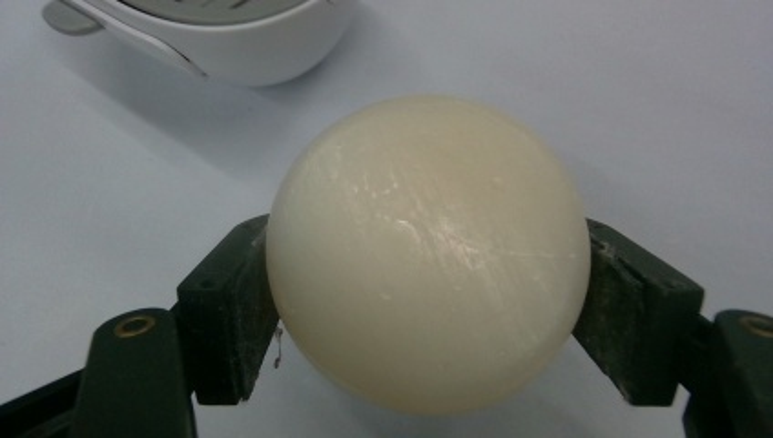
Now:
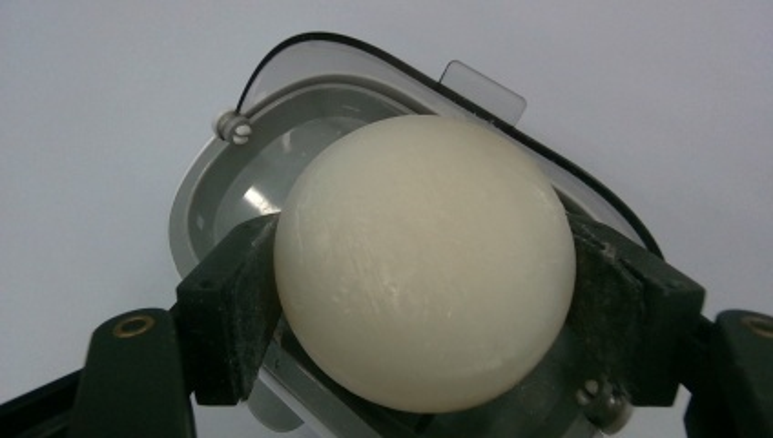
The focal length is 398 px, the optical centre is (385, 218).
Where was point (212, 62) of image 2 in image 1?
out of view
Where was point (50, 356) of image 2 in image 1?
out of view
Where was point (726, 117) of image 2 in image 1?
out of view
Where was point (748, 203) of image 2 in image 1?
out of view
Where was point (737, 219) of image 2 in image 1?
out of view
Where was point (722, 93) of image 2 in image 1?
out of view
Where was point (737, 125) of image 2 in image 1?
out of view
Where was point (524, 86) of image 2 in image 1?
out of view
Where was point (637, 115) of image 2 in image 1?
out of view
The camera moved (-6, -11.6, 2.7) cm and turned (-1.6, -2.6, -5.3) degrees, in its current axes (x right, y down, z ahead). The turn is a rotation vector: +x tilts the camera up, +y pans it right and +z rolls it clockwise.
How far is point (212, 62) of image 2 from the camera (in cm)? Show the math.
In image 1: out of view, so can't triangulate
Estimated depth ≈ 19.0 cm
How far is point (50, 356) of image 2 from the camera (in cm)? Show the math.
In image 1: out of view, so can't triangulate
Estimated depth ≈ 15.5 cm
